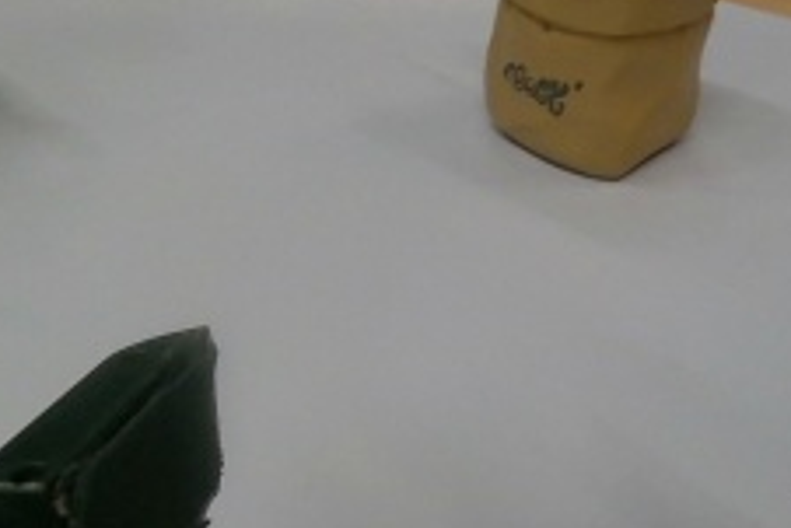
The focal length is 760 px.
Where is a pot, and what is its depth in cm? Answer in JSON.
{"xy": [603, 40], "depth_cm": 25.5}
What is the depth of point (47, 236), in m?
0.293
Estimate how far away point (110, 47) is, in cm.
40.8
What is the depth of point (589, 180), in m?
0.295
